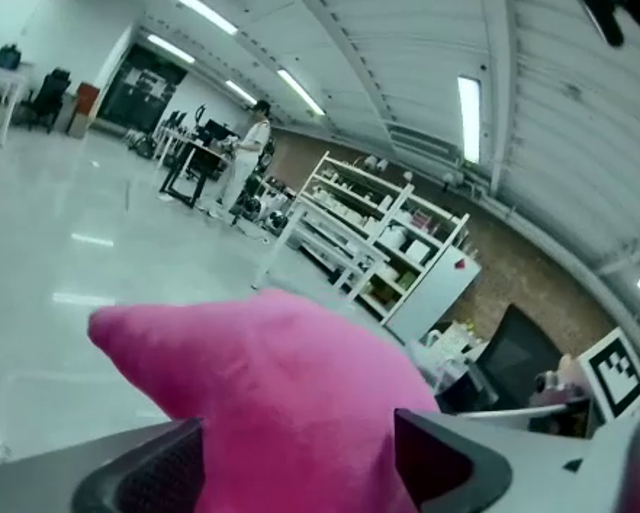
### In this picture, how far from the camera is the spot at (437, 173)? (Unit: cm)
351.0 centimetres

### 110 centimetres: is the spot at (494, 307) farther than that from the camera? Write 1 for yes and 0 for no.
1

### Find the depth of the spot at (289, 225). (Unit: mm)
1595 millimetres

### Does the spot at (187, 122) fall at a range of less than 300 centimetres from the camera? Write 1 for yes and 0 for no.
0

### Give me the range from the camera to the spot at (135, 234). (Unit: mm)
1267 millimetres

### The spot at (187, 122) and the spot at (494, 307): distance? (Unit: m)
8.018 metres

